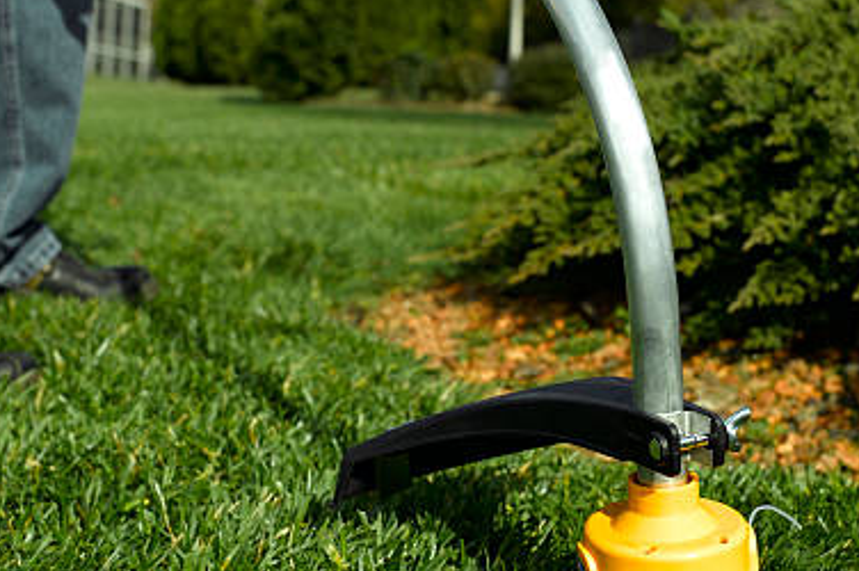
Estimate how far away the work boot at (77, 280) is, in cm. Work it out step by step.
Edges: (16, 288), (153, 282)
Actual size ≈ 34.7 cm
Size in the image = sqrt((153 - 16)^2 + (288 - 282)^2) = 137 px
Focal length ≈ 1130 px
Depth = focal length * actual size / size in the image = 1130 * 34.7 / 137 = 286.2 cm
